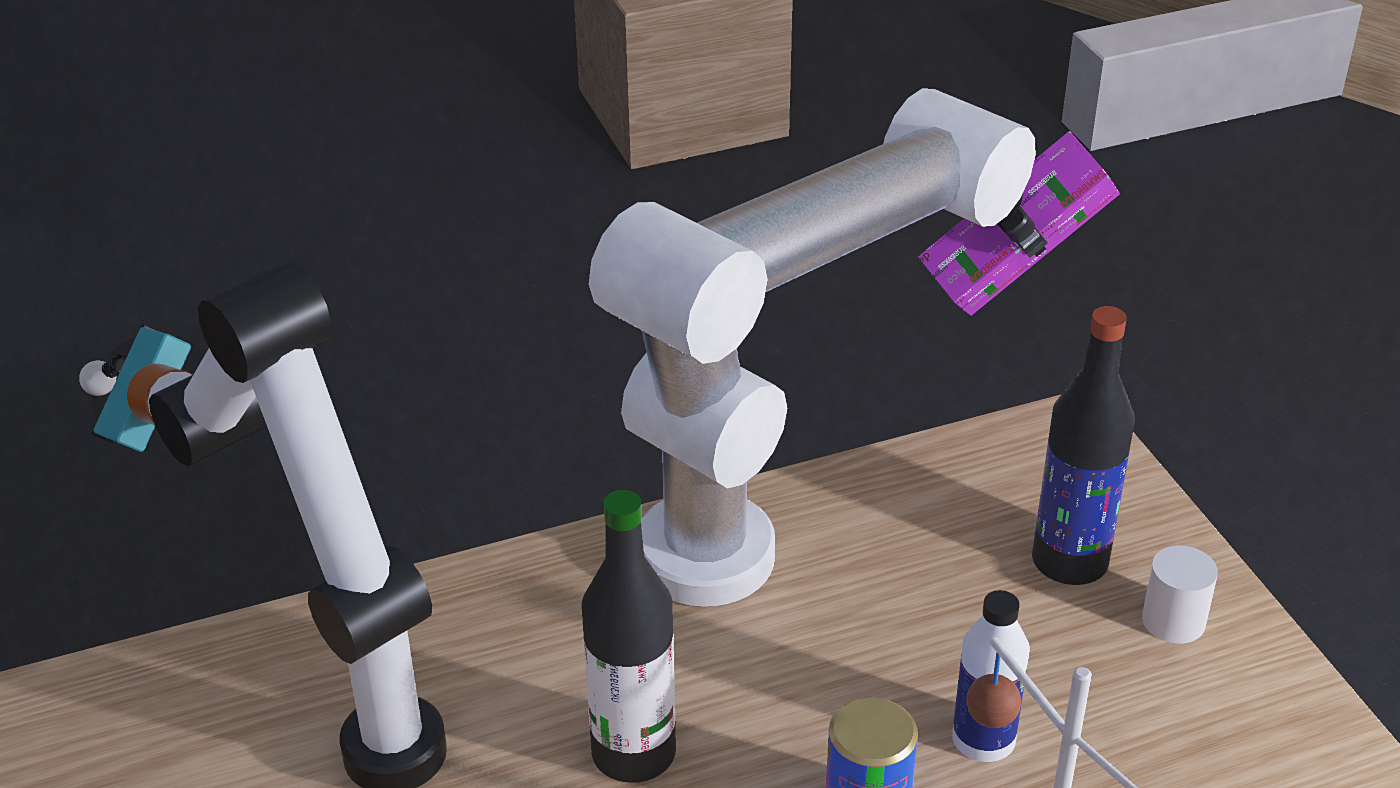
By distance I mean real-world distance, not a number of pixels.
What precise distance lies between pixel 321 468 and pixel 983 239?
0.877 m

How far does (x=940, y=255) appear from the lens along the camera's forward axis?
210.9 cm

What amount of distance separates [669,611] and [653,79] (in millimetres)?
2229

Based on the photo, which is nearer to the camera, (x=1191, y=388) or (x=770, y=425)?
(x=770, y=425)

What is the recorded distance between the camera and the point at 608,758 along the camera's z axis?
1670mm

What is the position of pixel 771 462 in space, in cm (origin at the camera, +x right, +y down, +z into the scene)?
(11.6, 11.2, 310.5)

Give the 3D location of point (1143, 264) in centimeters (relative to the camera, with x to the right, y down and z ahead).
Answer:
(81.9, -23.9, 352.1)

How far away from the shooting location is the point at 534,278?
3.502 metres

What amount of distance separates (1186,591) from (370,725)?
0.750 m

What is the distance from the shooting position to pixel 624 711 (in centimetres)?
162.2

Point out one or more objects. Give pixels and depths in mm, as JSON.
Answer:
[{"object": "bottle", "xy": [629, 653], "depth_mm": 1576}]

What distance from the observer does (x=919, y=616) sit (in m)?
1.834

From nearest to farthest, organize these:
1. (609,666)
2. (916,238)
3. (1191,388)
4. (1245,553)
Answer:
(609,666)
(1245,553)
(1191,388)
(916,238)

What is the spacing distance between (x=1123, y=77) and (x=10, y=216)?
2.174 meters

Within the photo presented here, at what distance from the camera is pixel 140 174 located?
3.783 meters

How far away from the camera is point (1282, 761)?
5.558ft

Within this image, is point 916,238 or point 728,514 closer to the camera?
point 728,514

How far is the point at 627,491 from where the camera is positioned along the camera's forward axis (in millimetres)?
1529
